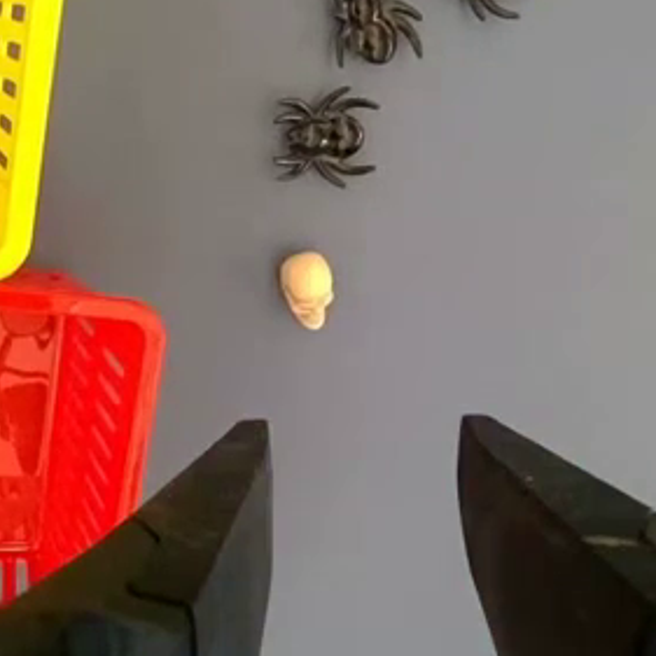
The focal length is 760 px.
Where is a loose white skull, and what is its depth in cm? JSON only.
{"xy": [304, 285], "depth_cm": 22.1}
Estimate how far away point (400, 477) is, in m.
0.272
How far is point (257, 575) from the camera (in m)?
0.089
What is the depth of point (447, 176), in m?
0.237
